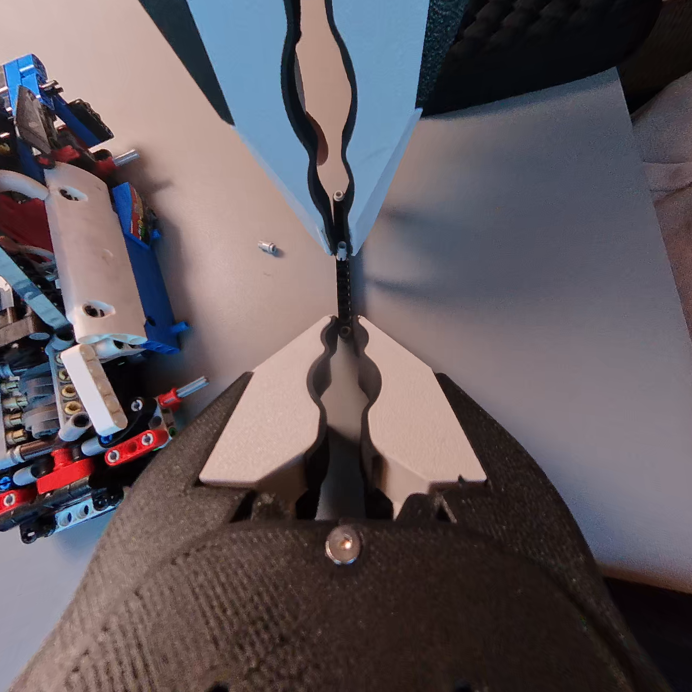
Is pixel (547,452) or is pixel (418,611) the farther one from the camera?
Pixel (547,452)

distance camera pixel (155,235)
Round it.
~18 cm

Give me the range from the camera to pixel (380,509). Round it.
~13 cm

